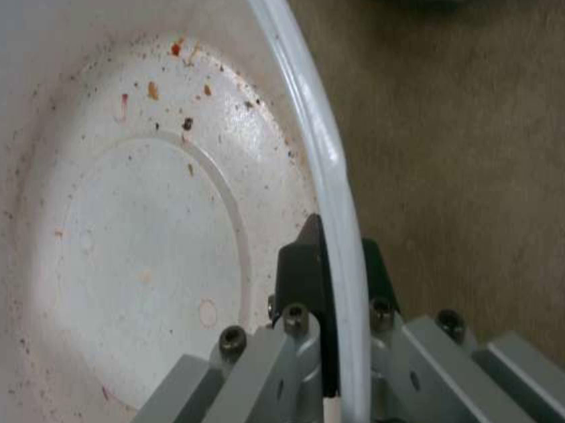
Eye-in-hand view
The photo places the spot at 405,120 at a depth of 668 mm.
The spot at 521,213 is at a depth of 591 mm.
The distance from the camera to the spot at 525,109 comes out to 583 mm.
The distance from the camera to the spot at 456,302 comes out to 644 mm.
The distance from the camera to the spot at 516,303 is 595 mm.
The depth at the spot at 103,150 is 201 mm.
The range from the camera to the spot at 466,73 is 620 mm.
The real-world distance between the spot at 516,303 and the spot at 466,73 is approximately 345 mm.
